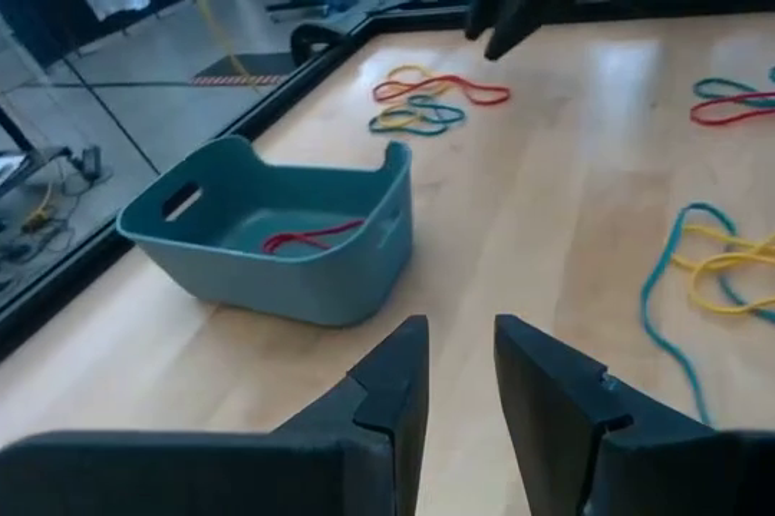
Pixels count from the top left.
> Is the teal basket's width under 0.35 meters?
yes
